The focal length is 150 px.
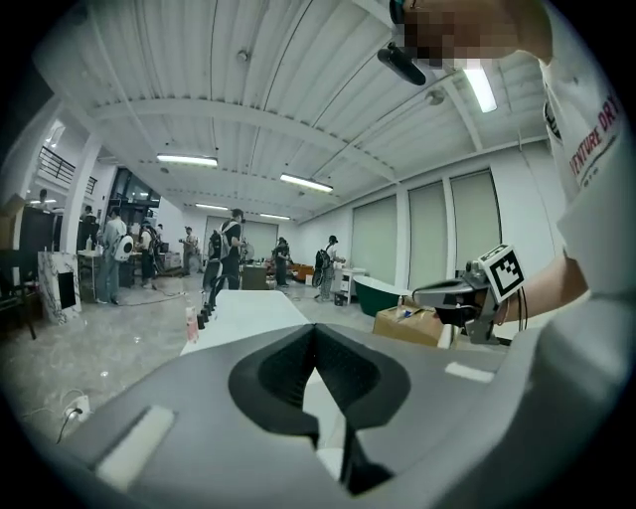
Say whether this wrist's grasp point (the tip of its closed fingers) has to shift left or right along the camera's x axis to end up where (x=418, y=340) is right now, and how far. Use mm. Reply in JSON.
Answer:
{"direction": "right", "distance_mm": 942}

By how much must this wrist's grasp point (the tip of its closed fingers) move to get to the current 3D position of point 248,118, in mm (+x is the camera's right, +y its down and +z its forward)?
(-877, -1800, 1382)

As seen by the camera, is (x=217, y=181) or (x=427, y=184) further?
(x=217, y=181)

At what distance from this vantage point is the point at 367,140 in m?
2.059

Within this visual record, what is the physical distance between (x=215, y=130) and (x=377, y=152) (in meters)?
2.806

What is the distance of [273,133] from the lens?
2.006m

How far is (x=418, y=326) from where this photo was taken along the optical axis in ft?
3.716

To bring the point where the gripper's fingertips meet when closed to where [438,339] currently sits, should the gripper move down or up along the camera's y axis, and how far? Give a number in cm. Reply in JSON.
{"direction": "down", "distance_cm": 68.1}

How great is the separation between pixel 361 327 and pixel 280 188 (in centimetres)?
389.5

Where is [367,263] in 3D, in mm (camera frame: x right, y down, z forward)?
(1409, 342, 3922)

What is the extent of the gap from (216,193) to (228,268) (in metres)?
3.725

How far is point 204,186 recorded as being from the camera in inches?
145.16

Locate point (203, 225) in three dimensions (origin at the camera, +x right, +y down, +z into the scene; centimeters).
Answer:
(-410.2, -96.1, 472.4)

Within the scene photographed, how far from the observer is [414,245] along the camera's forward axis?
2.750m

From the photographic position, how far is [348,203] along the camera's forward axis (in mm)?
4635

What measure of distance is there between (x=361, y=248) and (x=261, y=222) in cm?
371.2

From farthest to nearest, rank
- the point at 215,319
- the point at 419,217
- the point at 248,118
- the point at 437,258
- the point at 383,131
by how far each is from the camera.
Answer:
1. the point at 419,217
2. the point at 437,258
3. the point at 383,131
4. the point at 248,118
5. the point at 215,319

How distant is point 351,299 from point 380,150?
342.6 cm

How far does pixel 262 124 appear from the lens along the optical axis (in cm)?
159.4

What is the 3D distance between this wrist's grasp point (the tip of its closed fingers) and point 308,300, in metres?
3.610

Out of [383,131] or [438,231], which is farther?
[438,231]

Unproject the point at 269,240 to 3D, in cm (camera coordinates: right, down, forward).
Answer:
(-175.9, -43.8, 567.6)

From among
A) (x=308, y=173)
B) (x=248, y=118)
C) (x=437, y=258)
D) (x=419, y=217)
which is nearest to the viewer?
(x=248, y=118)

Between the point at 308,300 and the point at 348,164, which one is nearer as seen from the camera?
the point at 348,164

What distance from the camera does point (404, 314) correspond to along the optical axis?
4.558 feet

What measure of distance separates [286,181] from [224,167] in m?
1.594

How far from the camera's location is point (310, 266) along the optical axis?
18.635 feet
